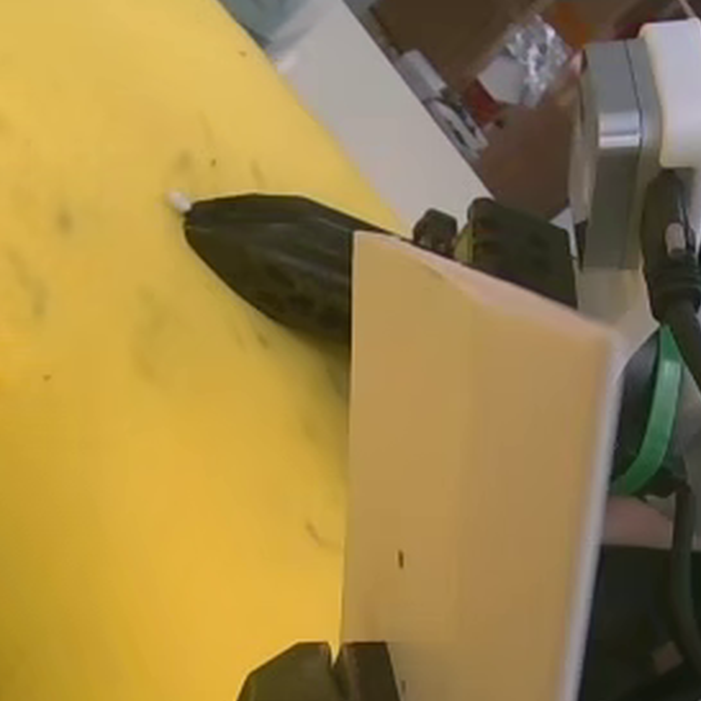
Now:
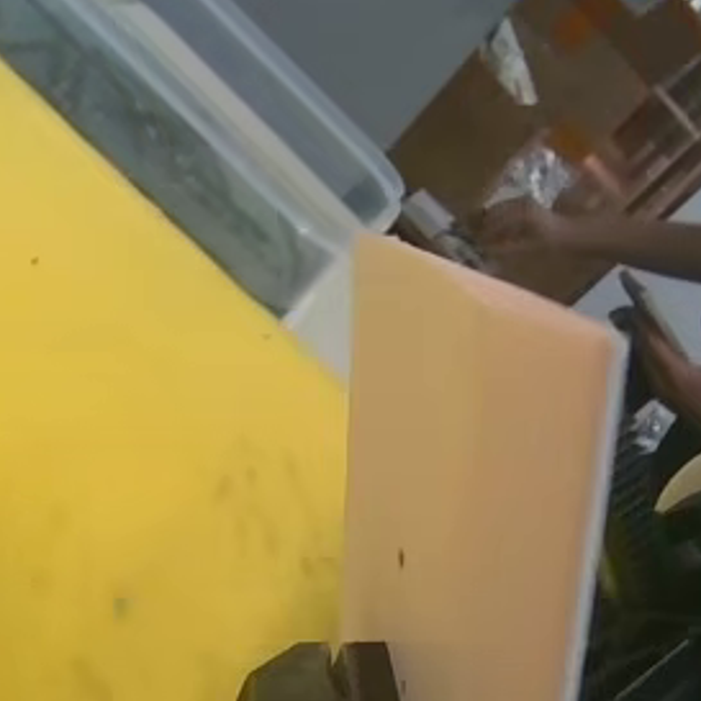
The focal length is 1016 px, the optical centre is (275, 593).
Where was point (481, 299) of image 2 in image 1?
on the gripper
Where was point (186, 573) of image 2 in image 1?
[138, 216]
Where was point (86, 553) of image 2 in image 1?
[31, 161]
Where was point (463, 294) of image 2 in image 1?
on the gripper
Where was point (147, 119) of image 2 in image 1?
out of view
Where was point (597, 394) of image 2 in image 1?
on the gripper
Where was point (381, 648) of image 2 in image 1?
on the gripper
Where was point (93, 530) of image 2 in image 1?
[41, 144]
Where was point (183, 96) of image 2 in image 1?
out of view
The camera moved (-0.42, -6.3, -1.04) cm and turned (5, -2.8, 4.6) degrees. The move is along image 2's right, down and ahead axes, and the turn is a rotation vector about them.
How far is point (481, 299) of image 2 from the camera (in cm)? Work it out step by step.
Same point in image 1: it moves with the camera, so can't triangulate
Depth ~ 6.1 cm
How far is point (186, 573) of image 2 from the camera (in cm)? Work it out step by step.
Same point in image 1: (138, 216)
Lens distortion: small
Corrected for the turn = (138, 216) rotated by (-5, 2.8, -4.6) degrees = (166, 325)
Shift in y = 325 - 573 = -248 px
Pixels from centre = 325 - 593 = -268 px
Depth = (focal length * move down - pixels from centre * move ahead) / shift = (1016 * (-6.3) - (-268) * (-1.04)) / (-248) = (-6400.8 - 278.72) / (-248) = -6679.52 / (-248) = 26.9 cm
